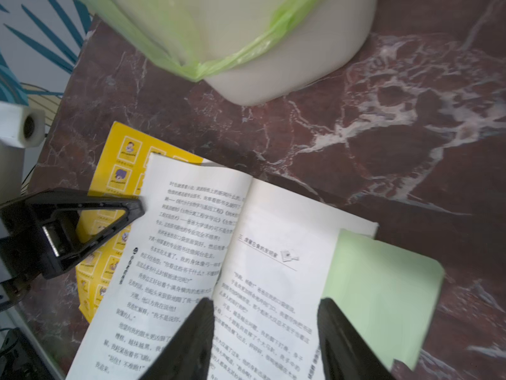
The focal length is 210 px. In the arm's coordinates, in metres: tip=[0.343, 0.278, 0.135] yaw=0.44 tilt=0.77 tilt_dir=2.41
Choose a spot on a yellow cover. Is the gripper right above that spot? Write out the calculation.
Yellow cover: at (119, 176)
Spot straight below the gripper: (307, 274)
Gap right in the picture ≈ -0.172 m
Gap up in the picture ≈ 0.084 m
Picture right, in the arm's axes = (cos(yaw), sin(yaw)) = (cos(0.44), sin(0.44)) = (0.905, 0.426)
Picture up, in the arm's axes = (-sin(yaw), cos(yaw)) = (-0.426, 0.905)
Move = gap right × picture right + gap up × picture up = -0.172 × (0.905, 0.426) + 0.084 × (-0.426, 0.905) = (-0.191, 0.003) m
Goal = tip + move = (0.343, 0.278) + (-0.191, 0.003) = (0.152, 0.281) m
Length of the move = √((-0.191)² + 0.003²) = 0.191 m
Lined up (within 0.02 m)? 0.191 ≥ 0.02, so no
